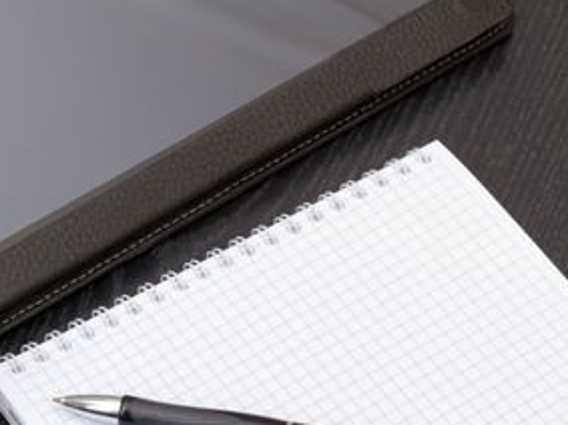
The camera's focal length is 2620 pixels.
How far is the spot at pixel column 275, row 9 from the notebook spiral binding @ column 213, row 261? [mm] 87 mm.
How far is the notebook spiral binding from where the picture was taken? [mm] 771 mm.
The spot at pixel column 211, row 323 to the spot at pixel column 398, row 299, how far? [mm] 56 mm.
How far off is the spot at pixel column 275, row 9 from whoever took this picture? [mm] 803 mm.
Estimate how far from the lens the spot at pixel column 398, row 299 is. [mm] 765 mm.
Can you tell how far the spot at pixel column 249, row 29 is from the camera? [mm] 798 mm.
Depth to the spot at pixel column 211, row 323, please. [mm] 757 mm.
